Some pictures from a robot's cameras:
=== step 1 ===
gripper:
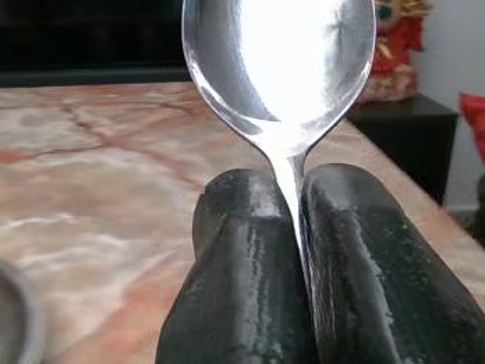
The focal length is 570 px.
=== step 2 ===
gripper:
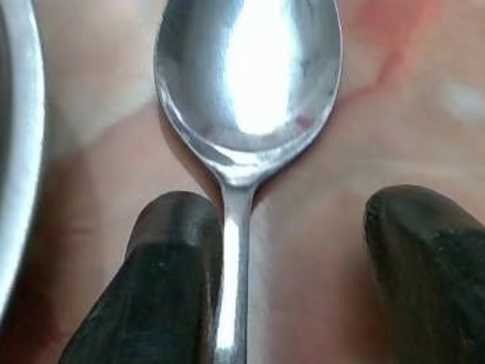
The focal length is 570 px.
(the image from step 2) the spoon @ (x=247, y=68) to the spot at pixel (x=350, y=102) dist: 3.1 centimetres
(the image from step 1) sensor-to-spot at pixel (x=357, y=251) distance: 6.9 centimetres
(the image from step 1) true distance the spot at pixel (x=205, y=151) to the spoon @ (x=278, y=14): 48.5 centimetres
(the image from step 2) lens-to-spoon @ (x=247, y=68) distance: 12.0 centimetres
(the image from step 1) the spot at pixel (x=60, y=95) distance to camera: 85.6 centimetres
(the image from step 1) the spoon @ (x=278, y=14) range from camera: 11.6 centimetres
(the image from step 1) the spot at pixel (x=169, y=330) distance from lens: 6.8 centimetres
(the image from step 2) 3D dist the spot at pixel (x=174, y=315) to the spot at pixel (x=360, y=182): 6.9 centimetres
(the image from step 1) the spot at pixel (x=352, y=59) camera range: 11.7 centimetres
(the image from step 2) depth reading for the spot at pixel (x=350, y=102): 13.8 centimetres
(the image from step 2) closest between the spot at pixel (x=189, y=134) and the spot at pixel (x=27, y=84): the spot at pixel (x=27, y=84)
